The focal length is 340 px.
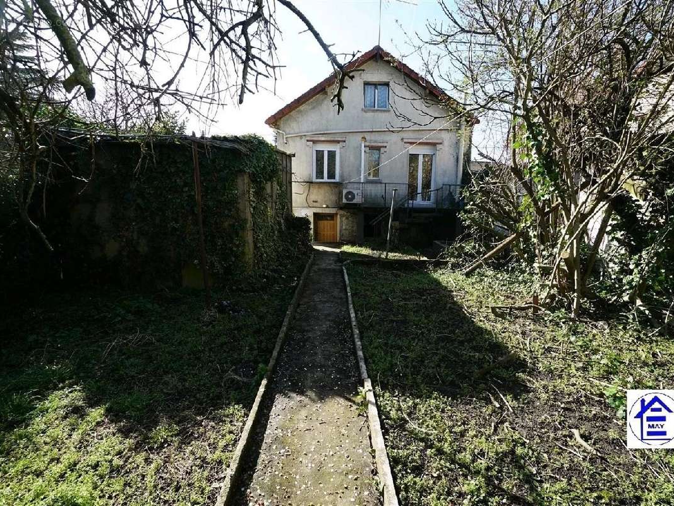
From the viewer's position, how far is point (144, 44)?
229 cm

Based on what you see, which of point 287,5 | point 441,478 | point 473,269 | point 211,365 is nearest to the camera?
point 287,5

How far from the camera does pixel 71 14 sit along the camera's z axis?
6.91ft

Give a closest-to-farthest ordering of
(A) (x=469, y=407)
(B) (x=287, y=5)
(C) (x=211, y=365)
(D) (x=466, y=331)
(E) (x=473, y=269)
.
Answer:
(B) (x=287, y=5) < (A) (x=469, y=407) < (C) (x=211, y=365) < (D) (x=466, y=331) < (E) (x=473, y=269)

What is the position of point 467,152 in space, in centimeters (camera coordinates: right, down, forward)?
(572, -440, 1482)

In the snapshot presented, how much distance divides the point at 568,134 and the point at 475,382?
5029 millimetres

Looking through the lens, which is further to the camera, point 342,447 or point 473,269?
point 473,269

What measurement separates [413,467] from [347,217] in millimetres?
12760

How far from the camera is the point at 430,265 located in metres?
10.4

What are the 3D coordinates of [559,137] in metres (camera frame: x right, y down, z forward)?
(4.19, -2.16, 6.28)

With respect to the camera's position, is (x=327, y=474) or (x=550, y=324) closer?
(x=327, y=474)

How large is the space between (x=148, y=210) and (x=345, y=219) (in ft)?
29.7

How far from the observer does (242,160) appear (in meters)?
7.22

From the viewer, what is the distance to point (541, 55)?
19.1ft

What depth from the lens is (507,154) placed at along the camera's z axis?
845 centimetres

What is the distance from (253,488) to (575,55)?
768cm

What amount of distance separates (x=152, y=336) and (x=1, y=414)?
1875mm

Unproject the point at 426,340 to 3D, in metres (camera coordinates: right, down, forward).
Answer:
(1.37, 1.34, 5.19)

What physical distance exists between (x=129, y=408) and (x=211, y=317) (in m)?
2.40

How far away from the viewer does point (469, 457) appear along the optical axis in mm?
2863

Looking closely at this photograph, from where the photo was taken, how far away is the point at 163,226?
7.18m

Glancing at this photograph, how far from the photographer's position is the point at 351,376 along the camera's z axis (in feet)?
14.3
